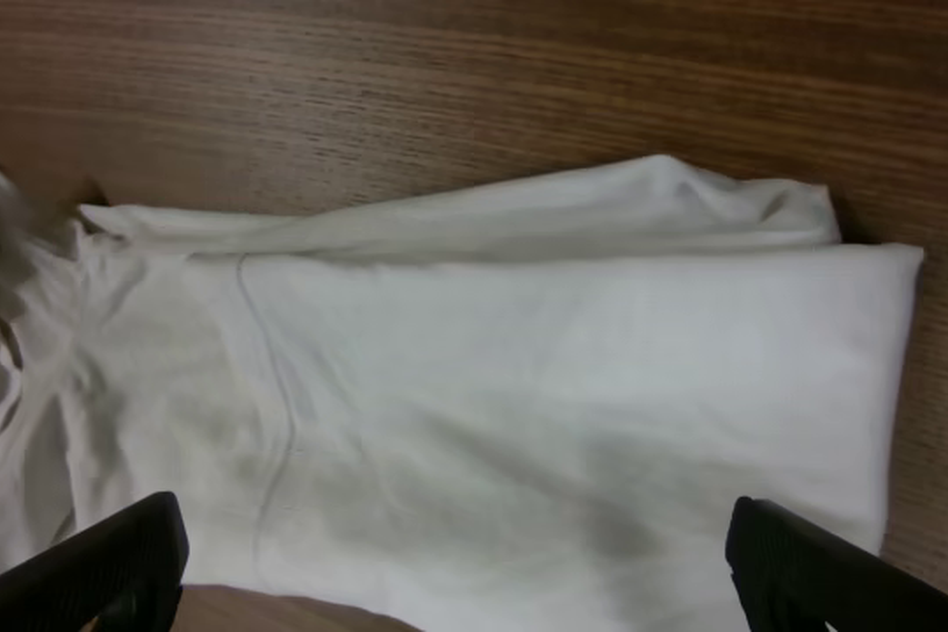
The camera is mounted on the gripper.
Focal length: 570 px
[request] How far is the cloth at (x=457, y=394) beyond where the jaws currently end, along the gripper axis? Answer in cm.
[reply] 9.5 centimetres
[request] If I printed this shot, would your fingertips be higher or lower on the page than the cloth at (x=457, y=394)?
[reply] lower
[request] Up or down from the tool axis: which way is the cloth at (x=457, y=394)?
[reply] down
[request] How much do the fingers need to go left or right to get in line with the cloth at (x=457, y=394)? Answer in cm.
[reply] 0.4 centimetres left
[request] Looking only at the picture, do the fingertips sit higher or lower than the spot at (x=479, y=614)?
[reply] higher
